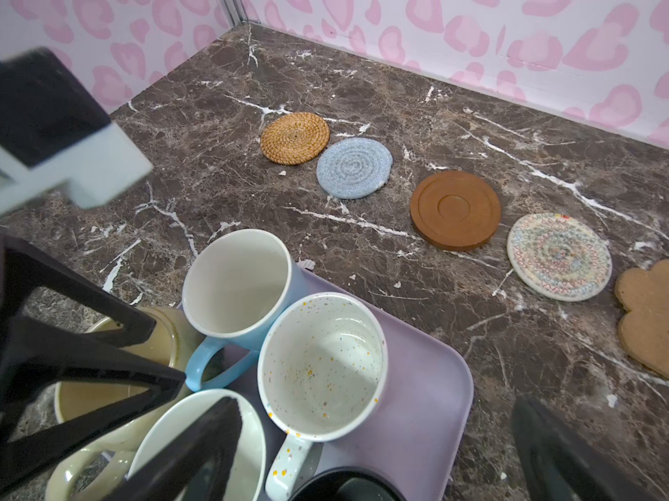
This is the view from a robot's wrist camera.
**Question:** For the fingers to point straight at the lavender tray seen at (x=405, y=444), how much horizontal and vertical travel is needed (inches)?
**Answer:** Right 1.2 inches / down 6.5 inches

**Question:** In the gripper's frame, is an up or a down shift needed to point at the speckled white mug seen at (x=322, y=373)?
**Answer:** Down

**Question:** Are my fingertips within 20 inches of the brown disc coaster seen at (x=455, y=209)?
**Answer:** Yes

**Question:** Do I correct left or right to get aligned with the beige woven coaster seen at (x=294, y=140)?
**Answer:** Left

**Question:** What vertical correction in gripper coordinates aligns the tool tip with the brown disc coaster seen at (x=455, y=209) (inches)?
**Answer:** Down 1.1 inches

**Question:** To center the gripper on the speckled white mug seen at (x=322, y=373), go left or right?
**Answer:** Left

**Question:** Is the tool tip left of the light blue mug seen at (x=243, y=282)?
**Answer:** No

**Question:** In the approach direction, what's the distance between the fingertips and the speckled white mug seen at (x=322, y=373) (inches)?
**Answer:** 5.2 inches

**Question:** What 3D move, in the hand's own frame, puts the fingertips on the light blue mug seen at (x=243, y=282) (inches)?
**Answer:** Left 4.6 inches / down 2.2 inches / forward 6.3 inches

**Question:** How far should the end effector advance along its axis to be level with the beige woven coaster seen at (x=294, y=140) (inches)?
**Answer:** 15.6 inches

